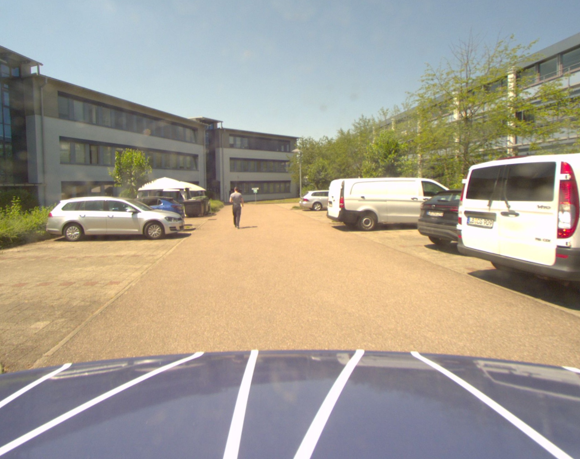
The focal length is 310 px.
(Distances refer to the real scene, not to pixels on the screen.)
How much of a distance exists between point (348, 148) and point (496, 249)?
2770cm

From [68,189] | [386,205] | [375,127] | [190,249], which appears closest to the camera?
[190,249]

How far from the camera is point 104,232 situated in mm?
9710

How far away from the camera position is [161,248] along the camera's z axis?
9.33 metres

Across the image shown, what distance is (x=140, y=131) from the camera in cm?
2699

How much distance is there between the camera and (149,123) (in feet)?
92.4

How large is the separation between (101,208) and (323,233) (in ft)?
25.8

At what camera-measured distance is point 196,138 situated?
117 feet

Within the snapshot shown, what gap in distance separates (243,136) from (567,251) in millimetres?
41535

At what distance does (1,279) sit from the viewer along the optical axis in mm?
5893

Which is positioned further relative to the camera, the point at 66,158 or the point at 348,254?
the point at 66,158

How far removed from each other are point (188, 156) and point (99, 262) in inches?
1150

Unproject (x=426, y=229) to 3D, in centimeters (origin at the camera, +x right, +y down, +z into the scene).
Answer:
(311, -3, 772)

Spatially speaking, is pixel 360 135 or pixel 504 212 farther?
pixel 360 135

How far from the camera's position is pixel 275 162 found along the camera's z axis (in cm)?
4755

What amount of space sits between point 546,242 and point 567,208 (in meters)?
0.45

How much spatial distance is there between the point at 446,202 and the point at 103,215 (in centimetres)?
994

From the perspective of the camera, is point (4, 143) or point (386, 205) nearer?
point (386, 205)

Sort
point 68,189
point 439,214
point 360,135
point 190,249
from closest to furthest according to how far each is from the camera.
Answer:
1. point 439,214
2. point 190,249
3. point 68,189
4. point 360,135

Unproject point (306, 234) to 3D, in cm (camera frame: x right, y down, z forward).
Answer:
(55, 15, 1169)

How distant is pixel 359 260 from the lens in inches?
295

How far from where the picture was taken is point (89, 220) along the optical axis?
31.4 feet

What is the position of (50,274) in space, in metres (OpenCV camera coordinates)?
(-5.17, 0.97, 6.31)
